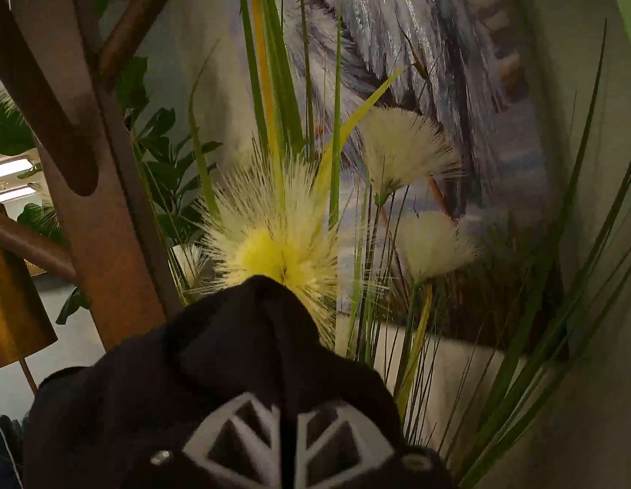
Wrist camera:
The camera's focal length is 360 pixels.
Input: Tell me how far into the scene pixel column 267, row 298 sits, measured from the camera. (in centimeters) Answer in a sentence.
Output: Relative to the camera, pixel column 267, row 298 sits at a depth of 12.6 cm.
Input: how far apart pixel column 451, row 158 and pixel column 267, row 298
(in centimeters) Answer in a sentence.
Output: The real-world distance between pixel column 451, row 158 and pixel column 267, row 298 is approximately 35.8 cm.
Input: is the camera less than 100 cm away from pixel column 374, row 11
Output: Yes.
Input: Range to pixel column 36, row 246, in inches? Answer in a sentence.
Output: Along the camera's viewing axis, pixel column 36, row 246 is 10.5 in out.
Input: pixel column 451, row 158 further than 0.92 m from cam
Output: No.
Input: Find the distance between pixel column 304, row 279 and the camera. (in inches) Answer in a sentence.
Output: The range from the camera to pixel column 304, row 279 is 7.0 in.
